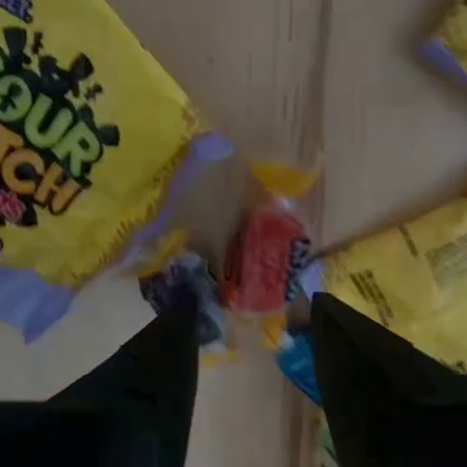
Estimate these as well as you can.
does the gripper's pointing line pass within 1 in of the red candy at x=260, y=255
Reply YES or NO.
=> YES
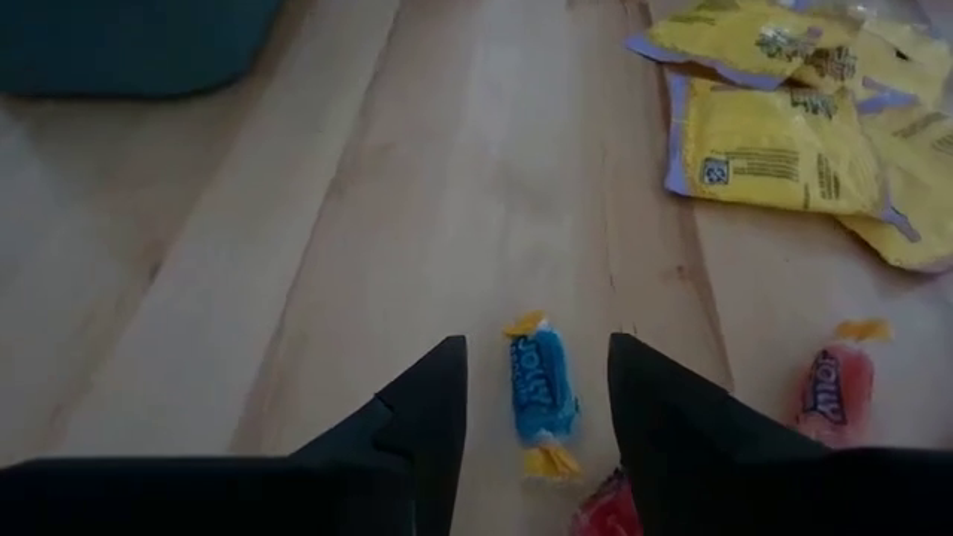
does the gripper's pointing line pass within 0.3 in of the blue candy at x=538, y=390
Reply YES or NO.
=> NO
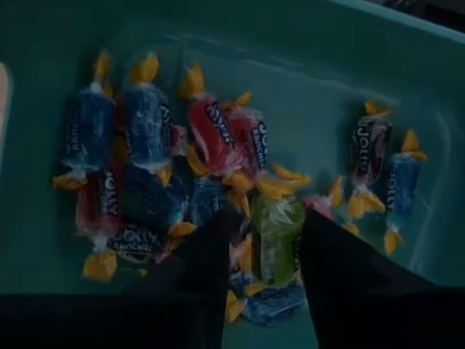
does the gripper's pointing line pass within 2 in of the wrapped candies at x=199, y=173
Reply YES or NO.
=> YES
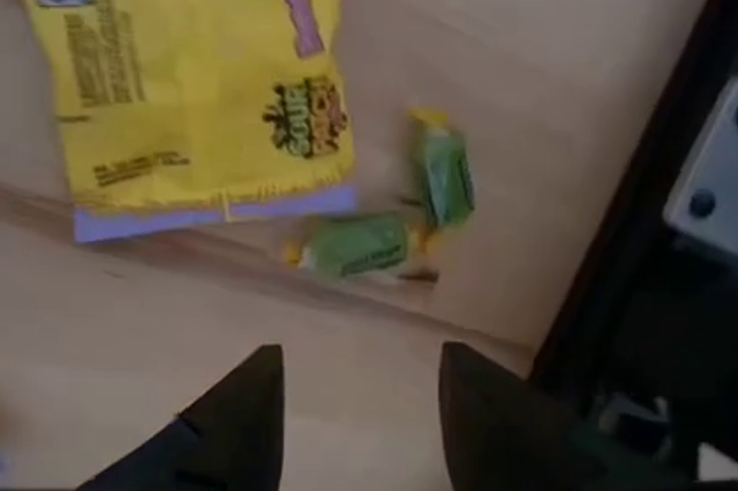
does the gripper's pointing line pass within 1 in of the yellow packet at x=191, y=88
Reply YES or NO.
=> NO
